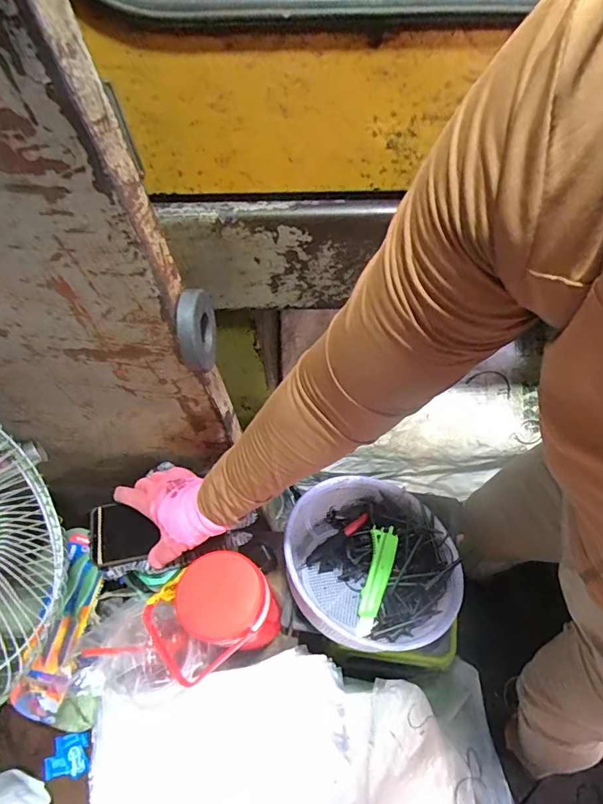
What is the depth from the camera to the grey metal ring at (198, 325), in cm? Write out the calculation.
Edge pixels: (195, 289), (195, 372)
Real size across the line of sight ≈ 7.1 cm
Size in the image = 372 - 289 = 83 px
Focal length ≈ 460 px
Depth = focal length * real size / size in the image = 460 * 7.1 / 83 = 39.3 cm
